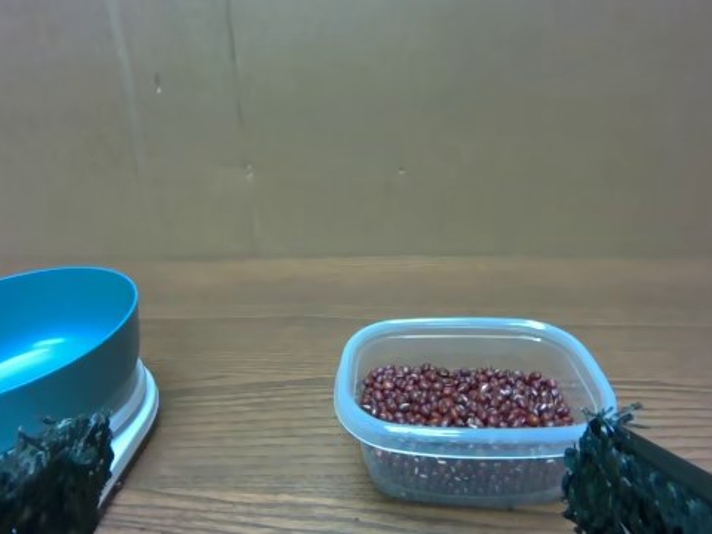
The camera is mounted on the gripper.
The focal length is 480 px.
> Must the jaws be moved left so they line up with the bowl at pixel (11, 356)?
yes
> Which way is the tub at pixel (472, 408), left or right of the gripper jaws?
right
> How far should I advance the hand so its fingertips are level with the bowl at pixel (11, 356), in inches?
9.2in
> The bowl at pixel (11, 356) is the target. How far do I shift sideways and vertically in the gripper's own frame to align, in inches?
left 10.4in, then down 5.8in
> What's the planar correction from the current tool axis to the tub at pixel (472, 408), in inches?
right 3.0in, then down 5.3in
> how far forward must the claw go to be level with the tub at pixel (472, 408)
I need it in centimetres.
16.4cm
